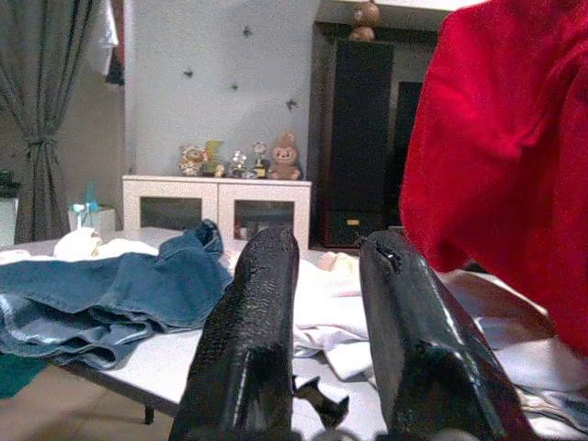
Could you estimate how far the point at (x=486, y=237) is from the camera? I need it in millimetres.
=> Maybe 318mm.
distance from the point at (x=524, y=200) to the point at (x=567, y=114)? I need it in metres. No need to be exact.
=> That's roughly 0.07m.
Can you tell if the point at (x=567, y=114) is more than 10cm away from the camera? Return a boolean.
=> true
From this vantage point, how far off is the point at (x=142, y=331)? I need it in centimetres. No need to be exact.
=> About 45cm from the camera.
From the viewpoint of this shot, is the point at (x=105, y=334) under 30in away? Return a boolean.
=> true
